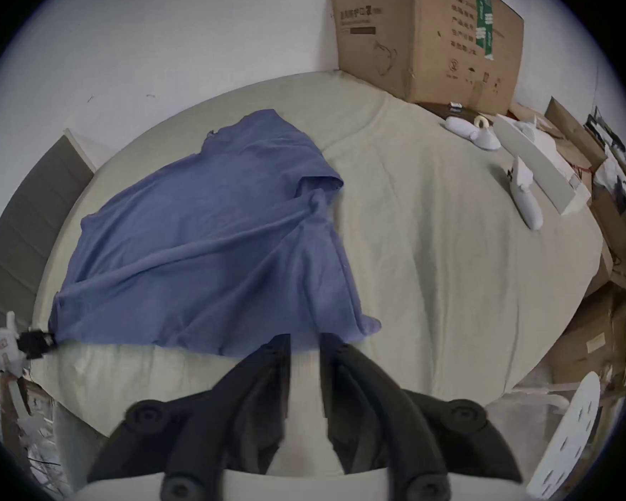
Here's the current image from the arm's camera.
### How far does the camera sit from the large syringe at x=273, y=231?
Not in view.

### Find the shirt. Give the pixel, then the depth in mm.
x=201, y=238, 216 mm

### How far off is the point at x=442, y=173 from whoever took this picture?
Approx. 248 mm.

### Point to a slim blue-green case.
No slim blue-green case in this image.

